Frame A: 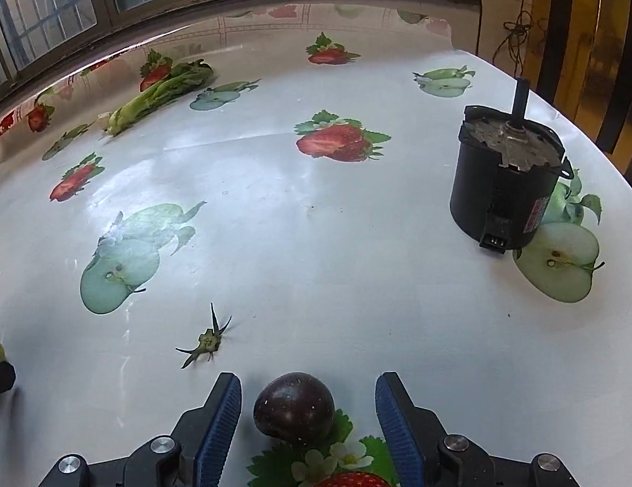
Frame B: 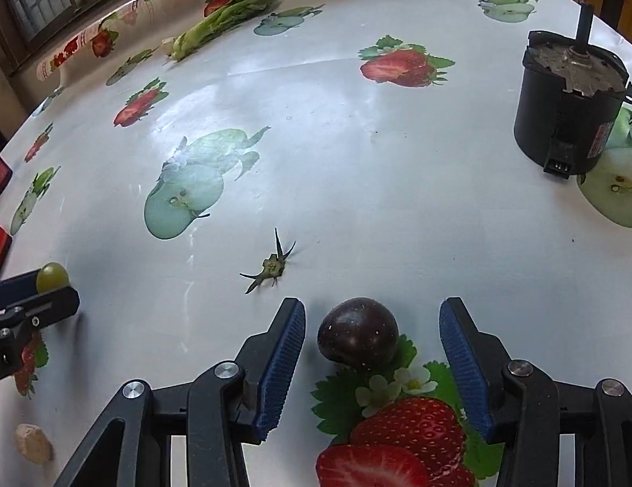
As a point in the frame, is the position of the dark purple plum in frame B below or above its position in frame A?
above
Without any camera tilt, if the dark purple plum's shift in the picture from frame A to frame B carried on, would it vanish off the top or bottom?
top
